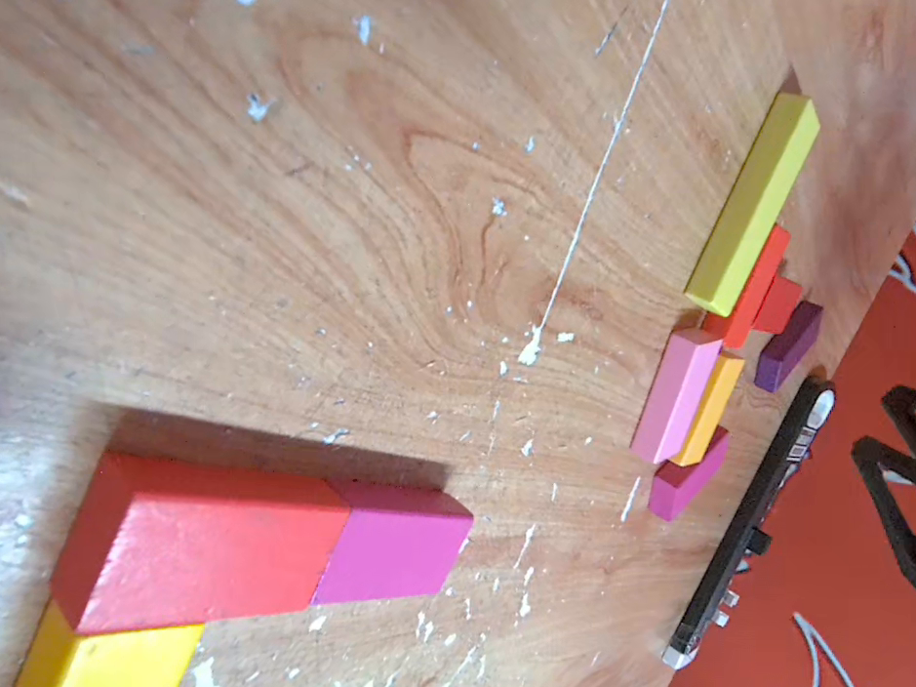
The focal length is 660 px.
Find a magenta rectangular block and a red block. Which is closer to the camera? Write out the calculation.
Magenta rectangular block: at (695, 348), depth ≈ 30.0 cm
Red block: at (193, 544), depth ≈ 13.5 cm
Comparison: 13.5 < 30.0
Closer: red block
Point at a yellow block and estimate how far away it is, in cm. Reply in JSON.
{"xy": [792, 125], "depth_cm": 27.8}
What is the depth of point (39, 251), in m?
0.107
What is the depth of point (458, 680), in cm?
29.7
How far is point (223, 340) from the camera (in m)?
0.138
